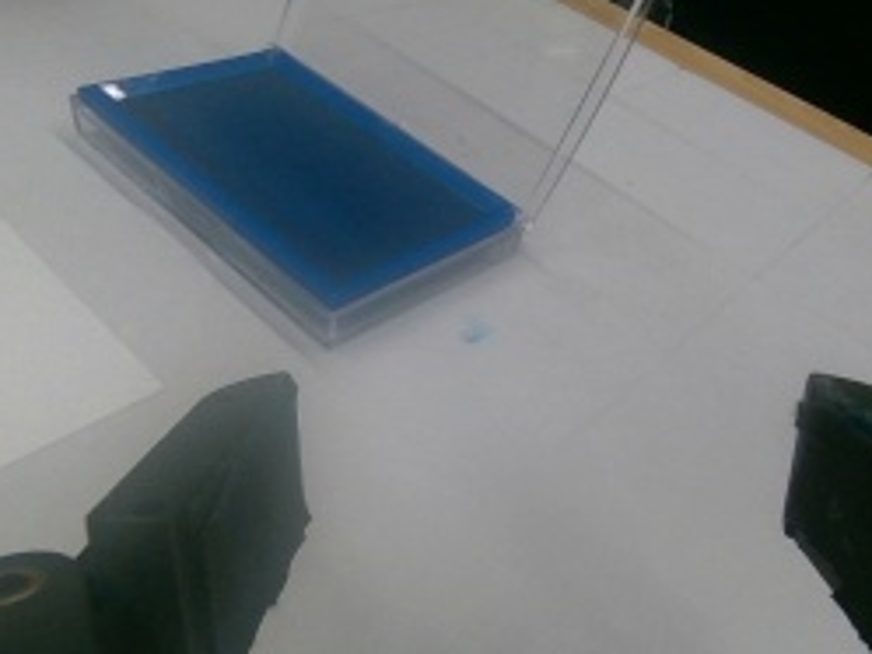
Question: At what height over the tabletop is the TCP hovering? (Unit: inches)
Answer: 2.9

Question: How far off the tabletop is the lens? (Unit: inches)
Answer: 6.1

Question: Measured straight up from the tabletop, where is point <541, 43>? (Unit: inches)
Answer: 2.3

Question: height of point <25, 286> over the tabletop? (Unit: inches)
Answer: 0.0

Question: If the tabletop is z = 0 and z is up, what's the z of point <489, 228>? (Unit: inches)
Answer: 0.6

